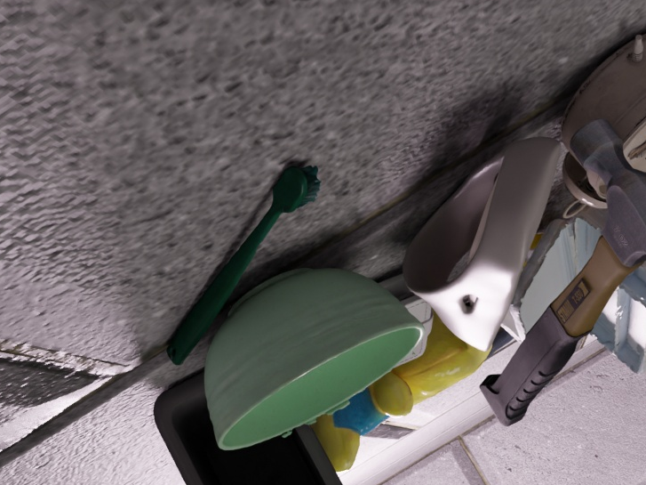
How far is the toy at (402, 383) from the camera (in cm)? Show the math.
Edge pixels: (329, 460), (460, 339)
Actual size ≈ 16.9 cm
Size in the image = √((460 - 329)² + (460 - 339)²) = 178 px
Focal length ≈ 820 px
Distance from the camera = focal length · actual size / size in the image = 820 · 16.9 / 178 = 77.9 cm
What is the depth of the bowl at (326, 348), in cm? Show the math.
Edge pixels: (212, 427), (421, 323)
Actual size ≈ 15.2 cm
Size in the image = √((421 - 212)² + (427 - 323)²) = 233 px
Distance from the camera = focal length · actual size / size in the image = 820 · 15.2 / 233 = 53.5 cm
